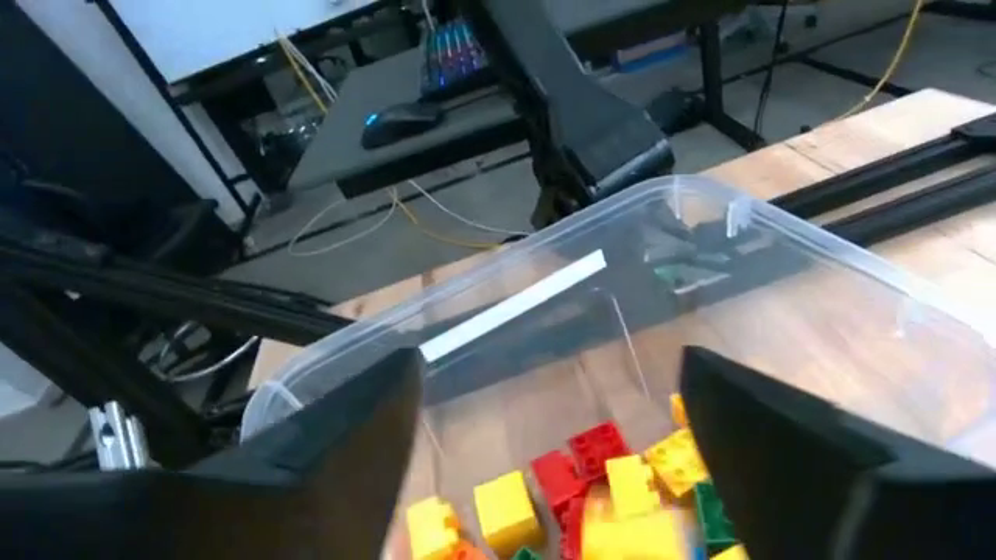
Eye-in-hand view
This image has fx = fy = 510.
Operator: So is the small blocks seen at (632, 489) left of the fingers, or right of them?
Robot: right
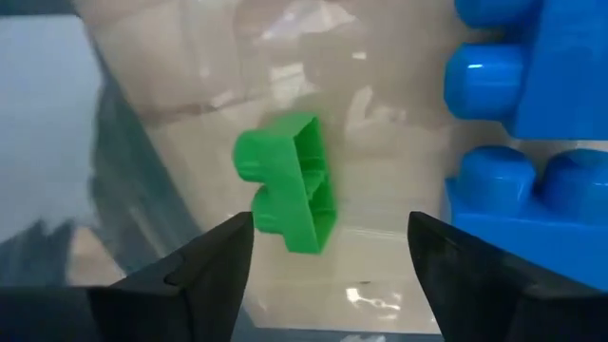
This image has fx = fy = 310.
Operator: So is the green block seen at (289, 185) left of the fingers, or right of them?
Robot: left
